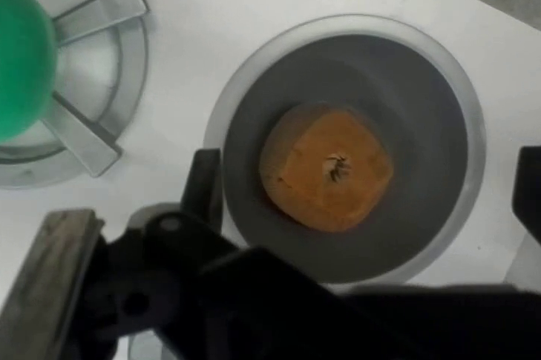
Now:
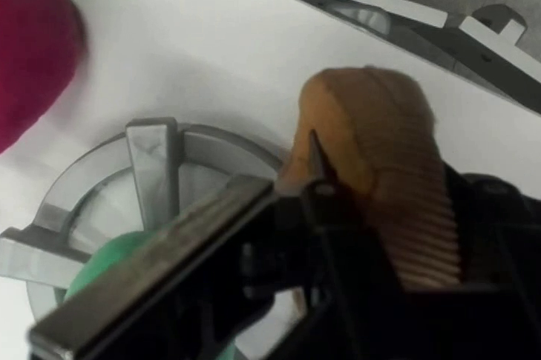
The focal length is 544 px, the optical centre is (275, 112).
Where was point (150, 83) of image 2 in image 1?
out of view
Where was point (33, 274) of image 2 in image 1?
out of view
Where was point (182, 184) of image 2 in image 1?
out of view
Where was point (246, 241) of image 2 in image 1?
on the gripper
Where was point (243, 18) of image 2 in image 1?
out of view
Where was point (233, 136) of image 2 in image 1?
out of view
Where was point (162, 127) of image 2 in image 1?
out of view
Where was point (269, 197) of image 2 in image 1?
on the gripper
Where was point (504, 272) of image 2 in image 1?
on the gripper
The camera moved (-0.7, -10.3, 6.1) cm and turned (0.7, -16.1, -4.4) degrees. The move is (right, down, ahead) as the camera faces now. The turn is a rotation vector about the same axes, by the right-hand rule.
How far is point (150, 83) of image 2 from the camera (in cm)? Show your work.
Match in image 1: out of view, so can't triangulate
Estimated depth ≈ 23.3 cm
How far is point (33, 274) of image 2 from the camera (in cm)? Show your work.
Match in image 1: out of view, so can't triangulate
Estimated depth ≈ 21.9 cm
